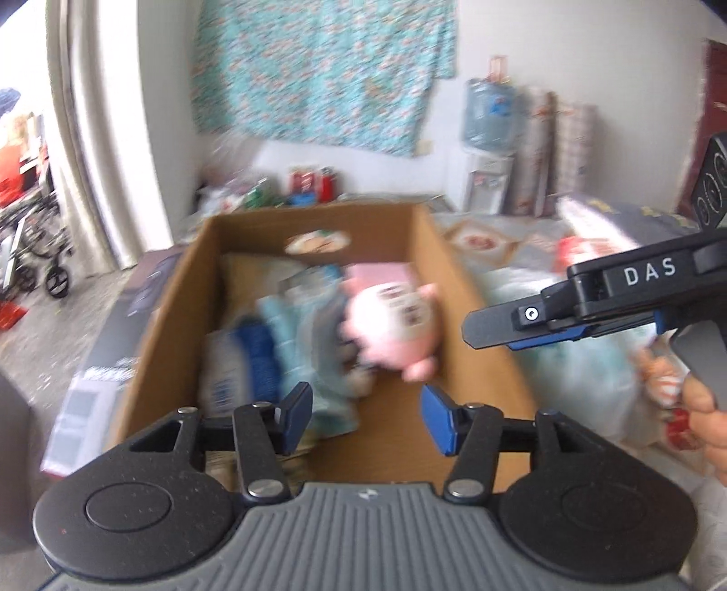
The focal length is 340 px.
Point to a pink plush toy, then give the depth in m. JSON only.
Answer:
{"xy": [390, 327], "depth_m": 0.332}

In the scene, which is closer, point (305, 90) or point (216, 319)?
point (216, 319)

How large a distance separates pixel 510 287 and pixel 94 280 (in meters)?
1.881

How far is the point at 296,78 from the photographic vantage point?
1443 millimetres

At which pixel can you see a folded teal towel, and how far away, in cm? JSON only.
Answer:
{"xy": [295, 332], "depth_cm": 33.6}

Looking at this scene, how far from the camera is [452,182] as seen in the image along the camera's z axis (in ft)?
5.988

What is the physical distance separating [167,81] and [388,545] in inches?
75.45

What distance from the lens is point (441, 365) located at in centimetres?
34.5

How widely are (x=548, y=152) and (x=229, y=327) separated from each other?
6.667ft

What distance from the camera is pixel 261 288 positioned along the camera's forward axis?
40.7cm

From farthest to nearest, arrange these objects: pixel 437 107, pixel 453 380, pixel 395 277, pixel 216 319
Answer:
pixel 437 107, pixel 395 277, pixel 216 319, pixel 453 380

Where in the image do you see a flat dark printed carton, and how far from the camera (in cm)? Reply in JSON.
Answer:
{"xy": [113, 354], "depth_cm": 42.5}

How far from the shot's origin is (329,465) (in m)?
0.276

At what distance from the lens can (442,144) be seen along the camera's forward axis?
176.0cm

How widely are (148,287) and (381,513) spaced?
657 mm

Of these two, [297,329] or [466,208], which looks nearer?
[297,329]

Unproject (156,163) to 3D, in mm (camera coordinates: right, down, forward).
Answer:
(-1002, -706, 1268)

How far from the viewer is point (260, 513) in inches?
2.05

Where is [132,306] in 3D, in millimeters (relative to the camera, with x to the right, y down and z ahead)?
(-427, -13, 509)

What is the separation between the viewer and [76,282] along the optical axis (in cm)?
133.7

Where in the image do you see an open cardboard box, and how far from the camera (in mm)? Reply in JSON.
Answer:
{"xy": [176, 290], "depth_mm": 294}

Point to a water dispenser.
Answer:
(486, 145)

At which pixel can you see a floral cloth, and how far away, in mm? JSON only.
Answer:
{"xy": [327, 68], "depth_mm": 1421}
